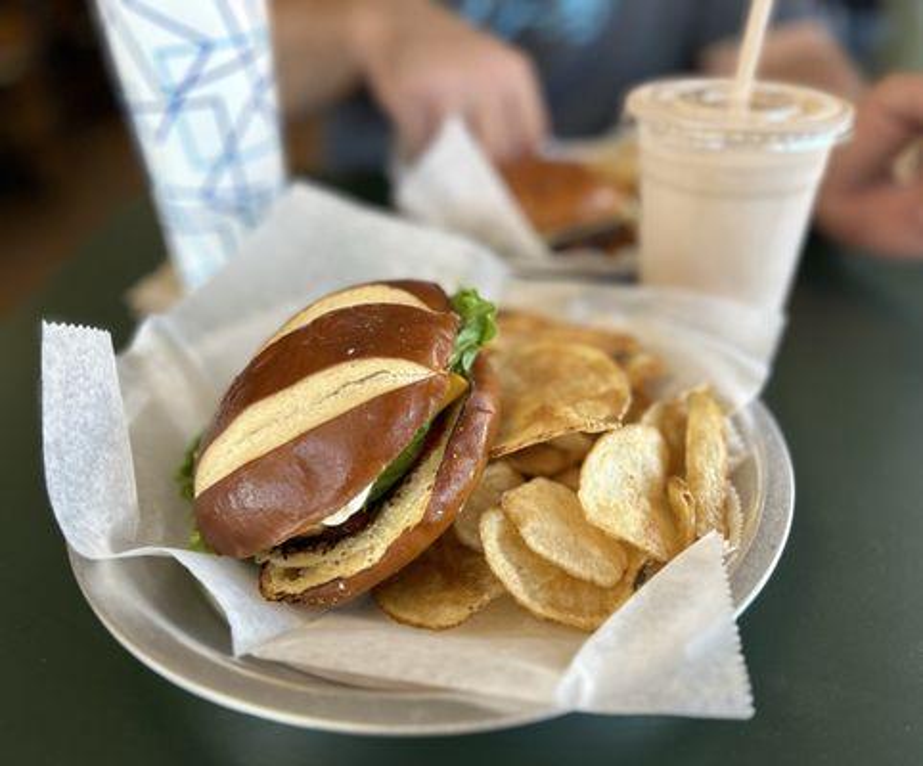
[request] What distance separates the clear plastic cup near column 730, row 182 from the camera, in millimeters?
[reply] ~596 millimeters
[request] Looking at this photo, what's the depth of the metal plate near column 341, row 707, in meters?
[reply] ~0.395 meters
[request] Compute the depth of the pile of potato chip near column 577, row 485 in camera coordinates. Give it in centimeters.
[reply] ~48.6 centimeters
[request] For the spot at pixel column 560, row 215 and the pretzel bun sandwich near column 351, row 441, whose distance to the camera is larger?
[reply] the spot at pixel column 560, row 215
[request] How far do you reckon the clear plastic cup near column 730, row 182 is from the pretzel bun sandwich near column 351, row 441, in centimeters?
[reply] ~25.9 centimeters
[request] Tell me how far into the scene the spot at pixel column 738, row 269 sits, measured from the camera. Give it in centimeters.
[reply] ~62.9 centimeters
